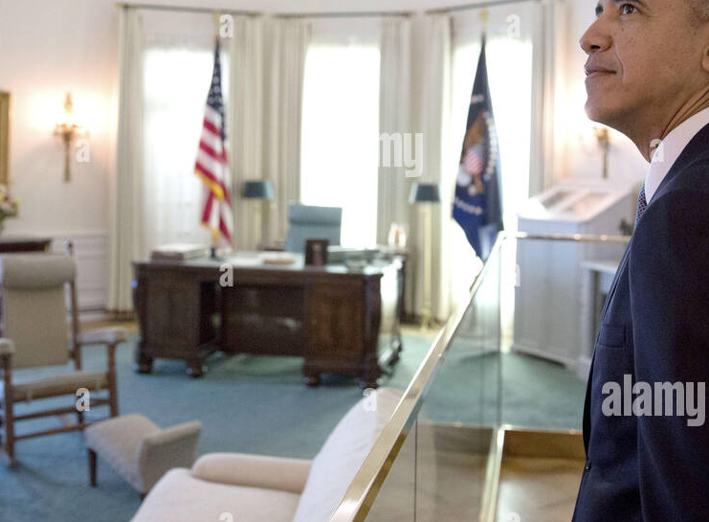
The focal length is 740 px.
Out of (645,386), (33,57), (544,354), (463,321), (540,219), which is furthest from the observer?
(33,57)

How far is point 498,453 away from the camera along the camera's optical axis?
4.70 metres

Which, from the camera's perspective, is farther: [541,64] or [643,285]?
[541,64]

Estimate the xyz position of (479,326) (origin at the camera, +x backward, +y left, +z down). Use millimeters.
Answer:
(-3722, -627, 318)

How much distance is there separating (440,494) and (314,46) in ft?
25.3

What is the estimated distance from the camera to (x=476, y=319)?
351 cm

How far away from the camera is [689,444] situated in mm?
892

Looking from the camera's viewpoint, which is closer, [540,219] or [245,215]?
[540,219]

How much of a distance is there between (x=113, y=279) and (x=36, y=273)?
12.8 feet

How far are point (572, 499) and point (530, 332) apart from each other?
1297mm

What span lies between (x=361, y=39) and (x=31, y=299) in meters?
5.35

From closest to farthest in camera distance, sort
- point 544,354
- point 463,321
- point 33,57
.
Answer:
point 463,321
point 544,354
point 33,57

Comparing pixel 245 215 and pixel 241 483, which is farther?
pixel 245 215

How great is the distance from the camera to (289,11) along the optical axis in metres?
9.37

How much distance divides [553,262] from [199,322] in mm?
3171

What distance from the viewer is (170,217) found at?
30.6 feet

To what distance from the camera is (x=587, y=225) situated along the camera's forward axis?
650 centimetres

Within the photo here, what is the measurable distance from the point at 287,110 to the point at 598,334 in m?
8.45

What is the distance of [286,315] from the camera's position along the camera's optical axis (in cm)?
697

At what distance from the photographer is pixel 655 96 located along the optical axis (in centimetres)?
113

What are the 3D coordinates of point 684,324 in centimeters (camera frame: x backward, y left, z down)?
(-88, -39, 7)

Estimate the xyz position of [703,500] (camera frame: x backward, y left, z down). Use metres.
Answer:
(-0.88, -0.41, 0.28)
